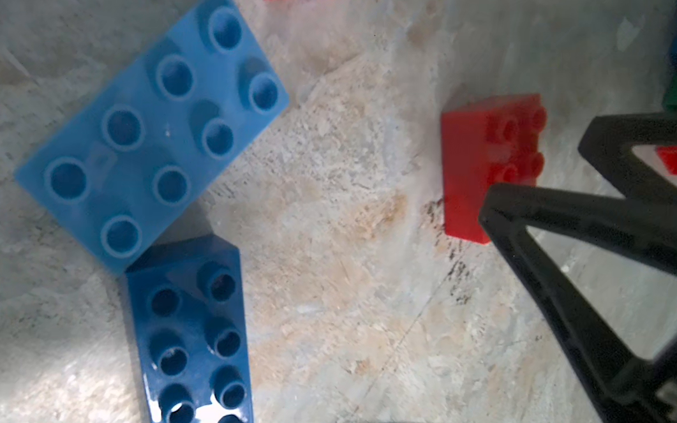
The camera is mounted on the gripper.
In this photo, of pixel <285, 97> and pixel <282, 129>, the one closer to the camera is pixel <285, 97>.
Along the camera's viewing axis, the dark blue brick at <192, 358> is 11.2 centimetres out.
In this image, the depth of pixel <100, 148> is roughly 9.0 centimetres.
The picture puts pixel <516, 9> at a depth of 19.9 centimetres.
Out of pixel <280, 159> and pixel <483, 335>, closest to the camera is pixel <280, 159>.
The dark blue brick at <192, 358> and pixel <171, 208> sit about 4.0 centimetres from each other.
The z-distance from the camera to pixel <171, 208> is 10.3 centimetres.
